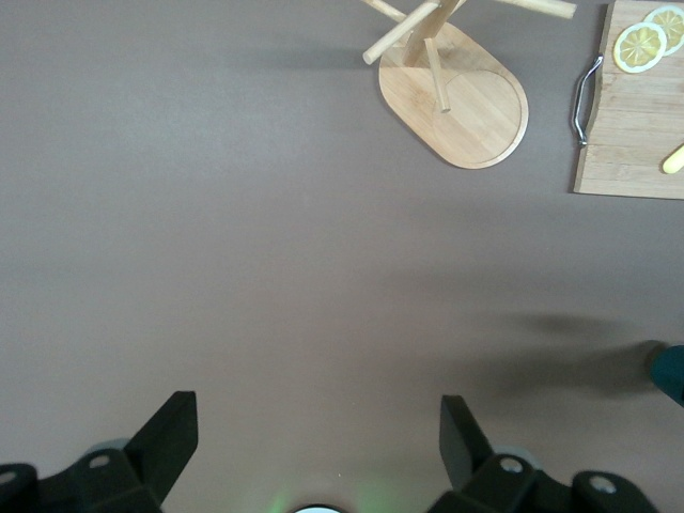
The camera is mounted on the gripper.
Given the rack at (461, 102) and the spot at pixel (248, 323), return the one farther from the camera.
spot at pixel (248, 323)
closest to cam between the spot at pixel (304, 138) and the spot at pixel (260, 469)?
spot at pixel (304, 138)
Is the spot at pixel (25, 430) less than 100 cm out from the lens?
Yes
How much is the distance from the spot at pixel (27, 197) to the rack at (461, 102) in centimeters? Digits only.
63.1
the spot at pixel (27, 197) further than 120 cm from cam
No
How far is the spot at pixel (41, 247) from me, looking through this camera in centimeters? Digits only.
61.4
